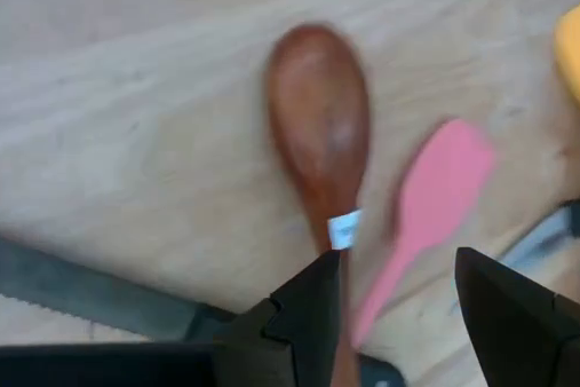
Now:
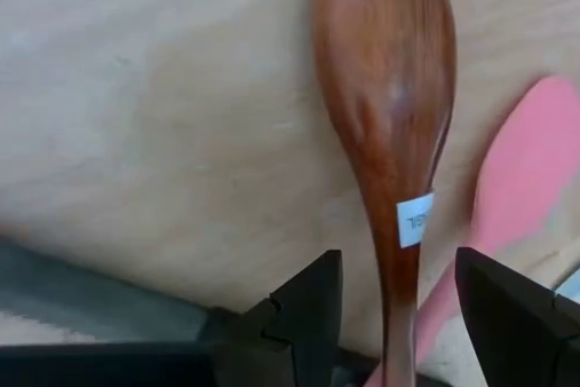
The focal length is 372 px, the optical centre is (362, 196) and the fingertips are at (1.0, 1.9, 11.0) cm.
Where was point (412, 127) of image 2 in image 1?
[340, 164]
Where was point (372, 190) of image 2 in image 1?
[313, 209]
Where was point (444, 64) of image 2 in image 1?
[361, 118]
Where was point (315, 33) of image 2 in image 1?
[268, 104]
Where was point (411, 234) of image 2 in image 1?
[341, 241]
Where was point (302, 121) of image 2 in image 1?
[260, 162]
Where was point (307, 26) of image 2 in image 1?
[264, 99]
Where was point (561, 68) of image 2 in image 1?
[461, 112]
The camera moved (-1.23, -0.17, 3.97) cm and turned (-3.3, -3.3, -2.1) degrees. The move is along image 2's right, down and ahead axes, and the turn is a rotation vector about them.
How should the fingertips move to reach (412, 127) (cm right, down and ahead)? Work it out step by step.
Match in image 1: (340, 164)
Lens distortion: small
With the camera's turn undone = (340, 164) rotated by (3.3, 3.3, 2.1) degrees = (363, 142)
Disparity in x = 363 - 412 = -49 px
Pixels from centre = 363 - 362 = 1 px
Depth = (focal length * move right - pixels from centre * move ahead) / disparity = (372 * (-1.23) - 1 * 3.97) / (-49) = (-457.56 - 3.97) / (-49) = -461.53 / (-49) = 9.4 cm
Right of the camera = (x - centre x) * depth / focal length = (412 - 362) * 9.4 / 372 = 1.3 cm
Down from the camera = (y - centre y) * depth / focal length = (127 - 196) * 9.4 / 372 = -1.7 cm
Offset = (right, down, depth) - fingertips = (1.3, -1.7, 9.4) - (1.0, 1.9, 11.0) = (0.3, -3.6, -1.6) cm
Between the fingers? no
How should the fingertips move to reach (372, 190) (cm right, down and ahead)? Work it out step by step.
Match in image 1: (313, 209)
Lens distortion: small
With the camera's turn undone = (313, 209) rotated by (3.3, 3.3, 2.1) degrees = (335, 186)
Disparity in x = 335 - 372 = -37 px
Pixels from centre = 335 - 362 = -27 px
Depth = (focal length * move right - pixels from centre * move ahead) / disparity = (372 * (-1.23) - (-27) * 3.97) / (-37) = (-457.56 - (-107.19)) / (-37) = -350.37 / (-37) = 9.5 cm
Right of the camera = (x - centre x) * depth / focal length = (372 - 362) * 9.5 / 372 = 0.3 cm
Down from the camera = (y - centre y) * depth / focal length = (190 - 196) * 9.5 / 372 = -0.2 cm
Offset = (right, down, depth) - fingertips = (0.3, -0.2, 9.5) - (1.0, 1.9, 11.0) = (-0.7, -2.1, -1.5) cm
Between the fingers? no
